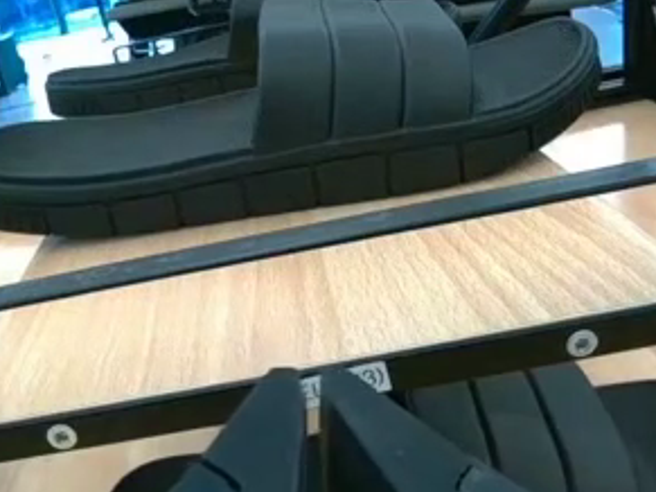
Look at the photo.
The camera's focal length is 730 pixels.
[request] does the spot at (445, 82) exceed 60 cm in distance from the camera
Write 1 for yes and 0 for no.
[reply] 0
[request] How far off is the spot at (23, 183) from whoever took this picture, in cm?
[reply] 23.4 cm
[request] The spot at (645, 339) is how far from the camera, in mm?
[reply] 193 mm
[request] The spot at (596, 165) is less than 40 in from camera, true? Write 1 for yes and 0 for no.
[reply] 1
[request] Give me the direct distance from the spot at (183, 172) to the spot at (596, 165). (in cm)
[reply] 50.3 cm
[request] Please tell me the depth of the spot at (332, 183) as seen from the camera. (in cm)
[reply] 23.4 cm
